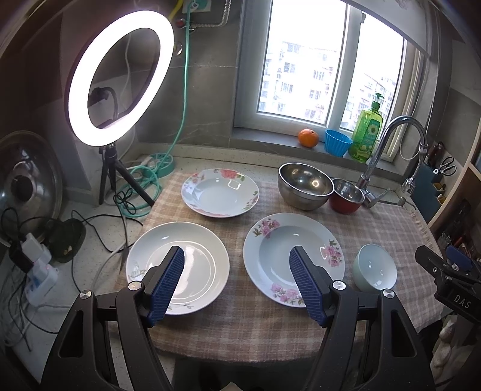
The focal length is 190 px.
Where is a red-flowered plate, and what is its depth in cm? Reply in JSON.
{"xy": [219, 192], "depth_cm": 46.4}
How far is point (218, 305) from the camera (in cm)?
26.6
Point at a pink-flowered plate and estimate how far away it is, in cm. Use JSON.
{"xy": [280, 250], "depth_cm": 34.9}
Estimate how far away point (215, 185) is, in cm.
47.6
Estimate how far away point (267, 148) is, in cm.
61.5
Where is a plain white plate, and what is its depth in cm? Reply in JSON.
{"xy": [195, 265], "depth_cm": 31.2}
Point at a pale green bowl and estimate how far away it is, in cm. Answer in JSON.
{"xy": [374, 272], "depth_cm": 28.6}
